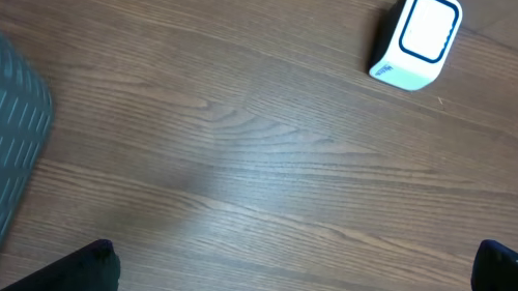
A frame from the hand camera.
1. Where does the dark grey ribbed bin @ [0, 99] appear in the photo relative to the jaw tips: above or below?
Above
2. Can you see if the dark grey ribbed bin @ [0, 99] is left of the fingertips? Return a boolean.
True
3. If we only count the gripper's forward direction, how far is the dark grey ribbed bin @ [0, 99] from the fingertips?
Around 16.5 centimeters
